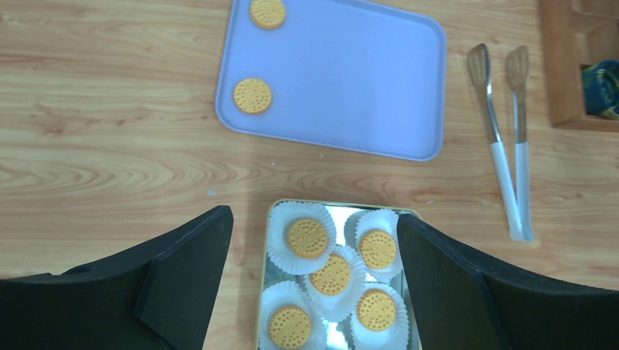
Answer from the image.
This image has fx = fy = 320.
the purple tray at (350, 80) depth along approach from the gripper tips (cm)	30.4
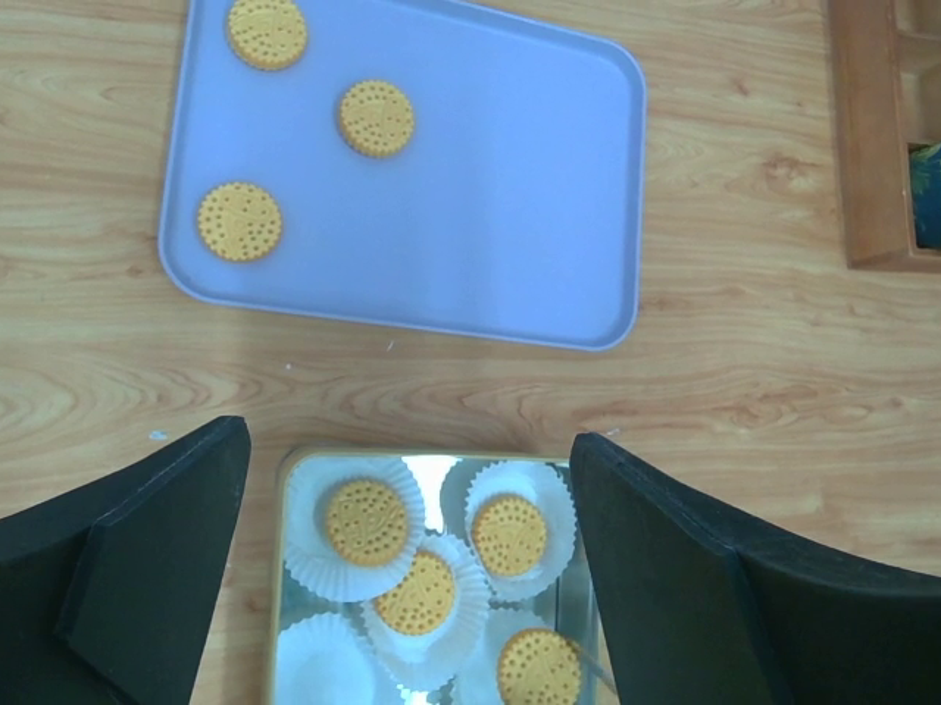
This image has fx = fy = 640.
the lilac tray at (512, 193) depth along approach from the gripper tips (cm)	27.8
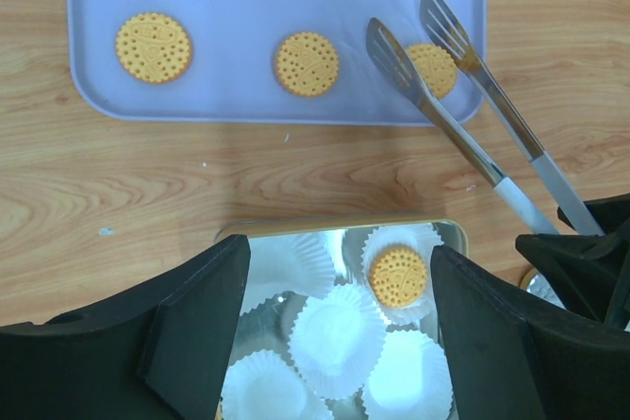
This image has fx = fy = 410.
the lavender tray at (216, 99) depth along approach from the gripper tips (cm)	16.2
